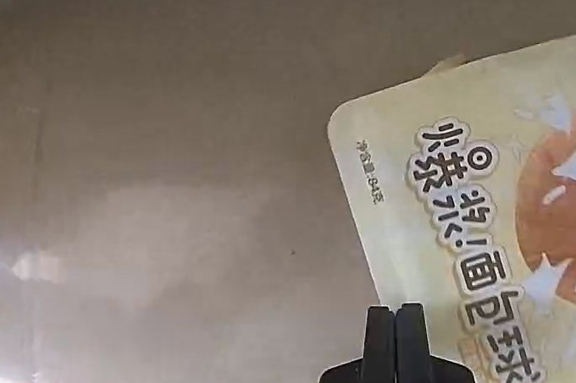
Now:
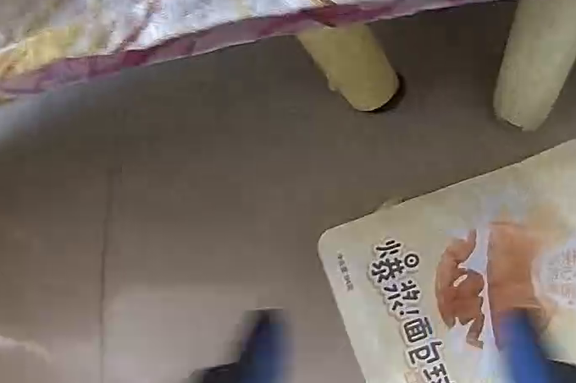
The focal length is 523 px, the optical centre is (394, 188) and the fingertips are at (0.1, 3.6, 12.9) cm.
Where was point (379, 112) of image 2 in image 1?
out of view
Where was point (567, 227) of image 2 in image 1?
out of view
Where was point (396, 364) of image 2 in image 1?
[444, 324]
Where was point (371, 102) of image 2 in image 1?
out of view
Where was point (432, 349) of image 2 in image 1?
[503, 303]
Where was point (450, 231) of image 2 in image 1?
[542, 116]
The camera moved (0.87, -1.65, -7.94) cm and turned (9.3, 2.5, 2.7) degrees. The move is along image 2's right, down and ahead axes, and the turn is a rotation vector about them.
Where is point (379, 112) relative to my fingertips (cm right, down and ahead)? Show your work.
Same point in image 1: out of view, so can't triangulate
Estimated depth ≈ 23.1 cm
Right of the camera = (x − centre x) × depth ÷ focal length = (379 − 394) × 23.1 ÷ 523 = -0.7 cm
Down from the camera = (y − centre y) × depth ÷ focal length = (112 − 188) × 23.1 ÷ 523 = -3.4 cm
Offset = (right, down, depth) − fingertips = (-0.7, -3.4, 23.1) − (0.1, 3.6, 12.9) = (-0.8, -7.0, 10.2) cm
Between the fingers? no
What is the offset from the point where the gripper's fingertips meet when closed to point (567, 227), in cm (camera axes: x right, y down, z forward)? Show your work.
Same point in image 1: out of view, so can't triangulate
Estimated depth ≈ 20.9 cm
Right of the camera ≈ 7.2 cm
Down from the camera ≈ 1.6 cm
Offset = (right, down, depth) − fingertips = (7.2, 1.6, 20.9) − (0.1, 3.6, 12.9) = (7.1, -2.0, 8.0) cm
Between the fingers? no
